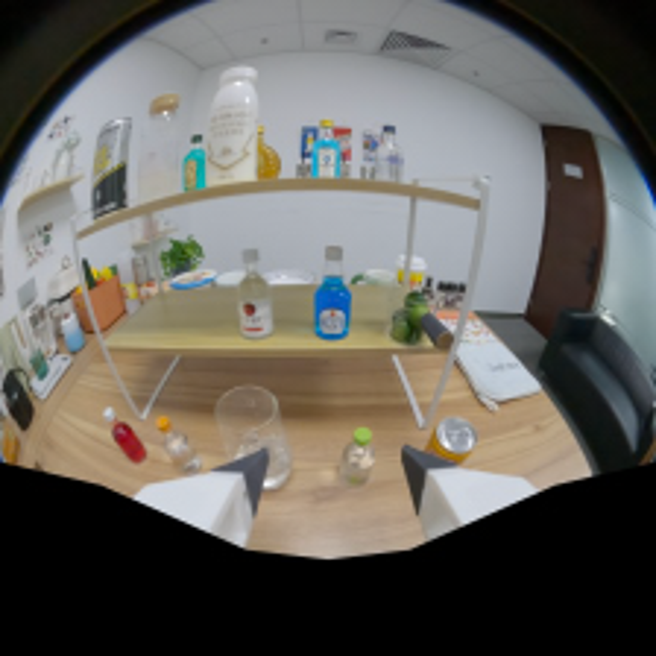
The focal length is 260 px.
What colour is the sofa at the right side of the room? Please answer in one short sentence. The sofa is black.
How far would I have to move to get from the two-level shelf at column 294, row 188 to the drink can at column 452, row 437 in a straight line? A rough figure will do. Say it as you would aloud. Two hundred ninety millimetres
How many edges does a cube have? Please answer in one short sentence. A cube has twelve edges.
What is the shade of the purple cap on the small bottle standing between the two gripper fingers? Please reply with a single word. Green
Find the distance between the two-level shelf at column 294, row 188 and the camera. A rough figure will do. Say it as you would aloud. One hundred ninety millimetres
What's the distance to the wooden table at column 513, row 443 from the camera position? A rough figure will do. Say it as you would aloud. Three hundred six millimetres
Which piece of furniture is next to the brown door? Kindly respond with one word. Sofa
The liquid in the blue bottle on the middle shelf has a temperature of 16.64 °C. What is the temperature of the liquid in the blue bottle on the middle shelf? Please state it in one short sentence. The temperature of the liquid is 16.64 °C.
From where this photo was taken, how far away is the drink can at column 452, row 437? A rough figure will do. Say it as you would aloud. Two hundred thirty-six millimetres
